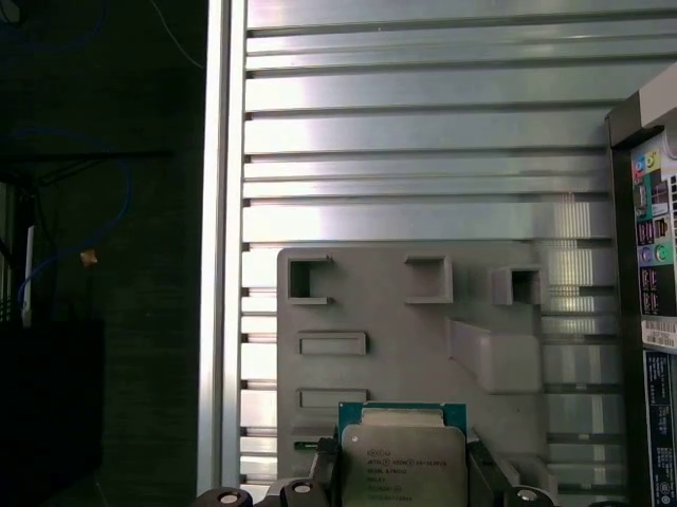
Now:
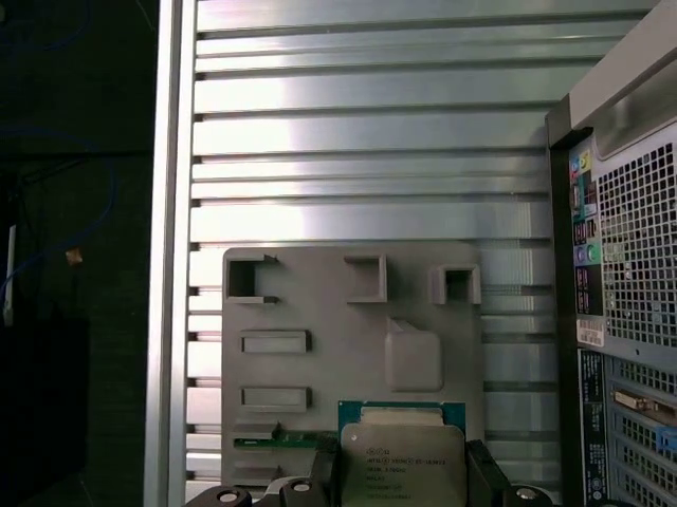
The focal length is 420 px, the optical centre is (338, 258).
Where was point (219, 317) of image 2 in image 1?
[272, 318]
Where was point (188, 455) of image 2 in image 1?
[242, 459]
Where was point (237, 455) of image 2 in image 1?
[295, 459]
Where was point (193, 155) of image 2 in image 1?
[244, 154]
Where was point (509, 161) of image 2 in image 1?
[567, 160]
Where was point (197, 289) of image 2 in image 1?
[248, 290]
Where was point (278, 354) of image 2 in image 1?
[335, 356]
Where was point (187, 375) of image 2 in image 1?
[240, 377]
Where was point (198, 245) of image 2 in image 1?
[249, 245]
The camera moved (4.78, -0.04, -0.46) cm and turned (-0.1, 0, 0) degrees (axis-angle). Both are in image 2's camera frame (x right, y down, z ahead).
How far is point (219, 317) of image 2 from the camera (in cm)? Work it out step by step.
Match in image 1: (272, 318)
Lens distortion: small
Without the rotation = (272, 318) rotated by (0.1, 0, 0) degrees = (272, 317)
Shift in x = 272 - 219 = 53 px
Pixels from centre = 272 - 338 = -66 px
Depth = (focal length * move right - pixels from centre * move ahead) / shift = (420 * 4.78 - (-66) * (-0.46)) / 53 = (2007.6 - 30.36) / 53 = 1977.24 / 53 = 37.3 cm
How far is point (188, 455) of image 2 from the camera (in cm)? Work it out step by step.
Match in image 1: (242, 459)
Lens distortion: small
Without the rotation = (242, 459) rotated by (0.1, 0, 0) degrees = (242, 458)
Shift in x = 242 - 188 = 54 px
Pixels from centre = 242 - 338 = -96 px
Depth = (focal length * move right - pixels from centre * move ahead) / shift = (420 * 4.78 - (-96) * (-0.46)) / 54 = (2007.6 - 44.16) / 54 = 1963.44 / 54 = 36.4 cm
